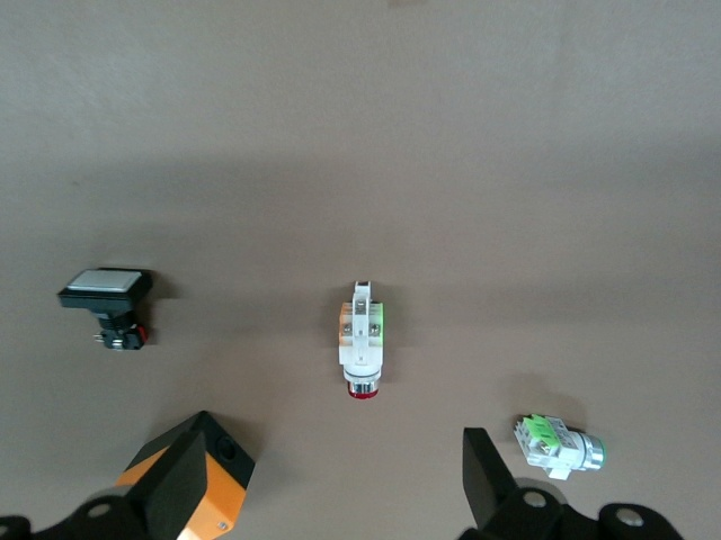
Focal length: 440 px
- how far to the red-capped white push-button at column 362, row 342 from gripper tips in each direction
Report lengths in cm.
= right: 0.9, up: 0.5, forward: 13.1
